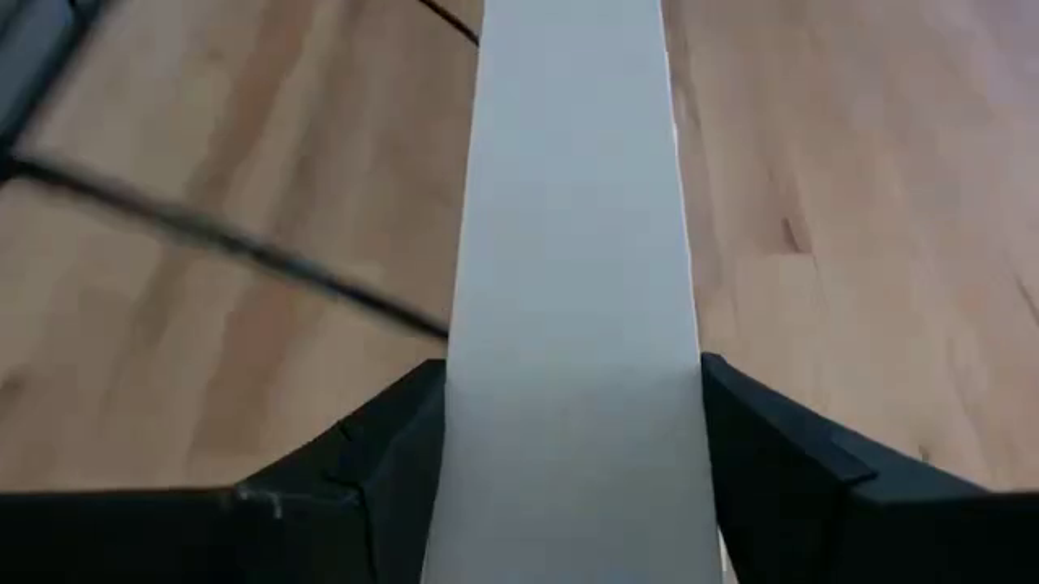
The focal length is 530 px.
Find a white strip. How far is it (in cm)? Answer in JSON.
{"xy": [575, 503], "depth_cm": 8.9}
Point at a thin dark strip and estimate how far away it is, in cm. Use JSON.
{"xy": [185, 224], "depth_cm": 24.9}
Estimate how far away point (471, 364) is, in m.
0.100
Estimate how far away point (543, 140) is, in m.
0.122
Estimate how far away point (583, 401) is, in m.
0.095
